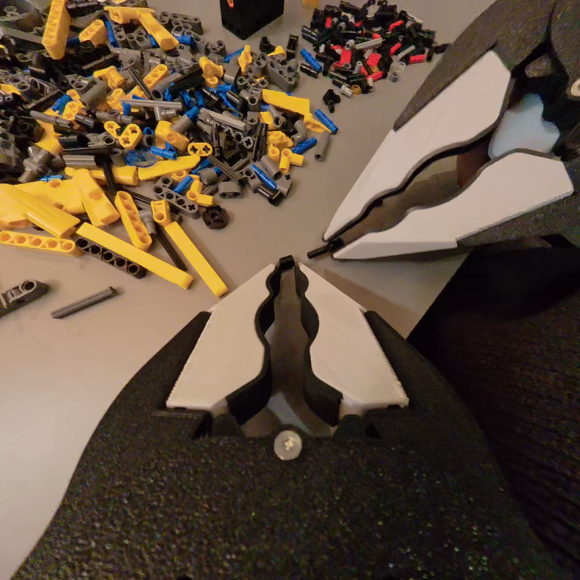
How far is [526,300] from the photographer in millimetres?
152

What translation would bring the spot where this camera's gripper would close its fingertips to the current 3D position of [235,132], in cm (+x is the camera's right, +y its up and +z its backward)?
(-3.9, 9.9, -2.2)

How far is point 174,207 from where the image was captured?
0.505ft

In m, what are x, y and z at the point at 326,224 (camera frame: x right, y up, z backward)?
(0.025, 0.045, -0.169)

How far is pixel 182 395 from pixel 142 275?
4.01 inches

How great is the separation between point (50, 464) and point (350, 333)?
0.15 m

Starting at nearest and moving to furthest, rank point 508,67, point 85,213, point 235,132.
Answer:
point 508,67, point 85,213, point 235,132

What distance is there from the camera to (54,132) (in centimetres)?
15.3

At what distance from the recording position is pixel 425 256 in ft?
0.56

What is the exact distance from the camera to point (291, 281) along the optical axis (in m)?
0.15

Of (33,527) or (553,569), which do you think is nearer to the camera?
(553,569)

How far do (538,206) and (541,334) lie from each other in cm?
6.5

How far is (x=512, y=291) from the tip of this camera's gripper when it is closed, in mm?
154

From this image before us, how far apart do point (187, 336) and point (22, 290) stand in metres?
0.11

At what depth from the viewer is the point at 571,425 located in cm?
9.0

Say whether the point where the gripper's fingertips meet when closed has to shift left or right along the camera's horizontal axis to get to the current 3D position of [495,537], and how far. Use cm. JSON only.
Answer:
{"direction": "right", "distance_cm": 3.4}

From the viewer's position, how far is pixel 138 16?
0.619 ft

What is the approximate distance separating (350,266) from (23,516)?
0.669 feet

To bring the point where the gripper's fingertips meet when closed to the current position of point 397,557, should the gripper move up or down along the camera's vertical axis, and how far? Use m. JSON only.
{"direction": "down", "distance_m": 0.057}

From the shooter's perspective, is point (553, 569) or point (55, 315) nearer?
point (553, 569)

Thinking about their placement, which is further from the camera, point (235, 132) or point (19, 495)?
point (235, 132)

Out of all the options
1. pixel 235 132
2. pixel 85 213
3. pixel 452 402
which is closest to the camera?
pixel 452 402

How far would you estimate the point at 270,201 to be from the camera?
0.17m

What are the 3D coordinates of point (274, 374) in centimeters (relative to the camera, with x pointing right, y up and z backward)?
(-0.9, -4.8, -13.8)

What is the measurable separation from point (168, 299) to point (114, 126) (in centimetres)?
11.8

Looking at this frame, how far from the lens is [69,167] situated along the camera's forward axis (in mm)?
147

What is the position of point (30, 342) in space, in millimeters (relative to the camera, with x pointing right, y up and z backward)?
(-135, -27, -127)
